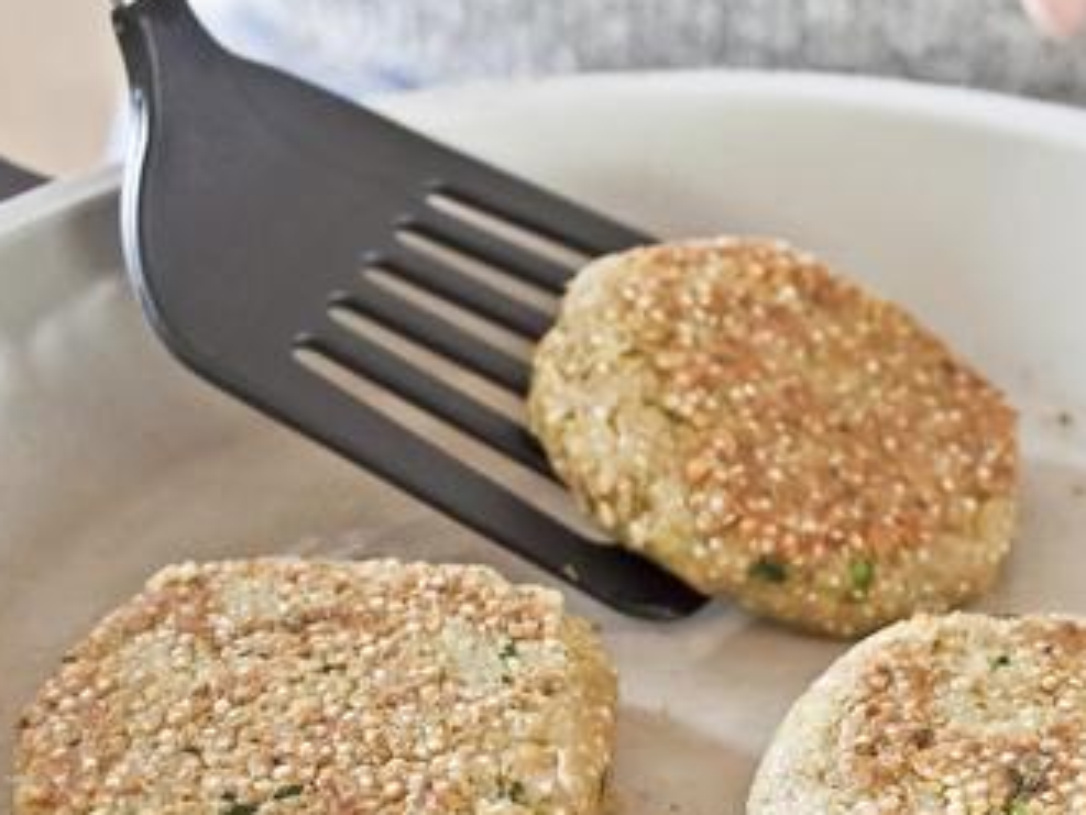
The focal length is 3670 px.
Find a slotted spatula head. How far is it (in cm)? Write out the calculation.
Position in the image: (361, 285)
Edge pixels: (117, 14), (684, 608)
Size in the image = √((684 − 117)² + (608 − 14)²) = 821 px
True size ≈ 11.9 cm
Distance from the camera = focal length × true size / size in the image = 3670 × 11.9 / 821 = 53.2 cm
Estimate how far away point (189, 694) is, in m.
0.485
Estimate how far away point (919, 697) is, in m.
0.484
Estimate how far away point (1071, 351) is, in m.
0.569
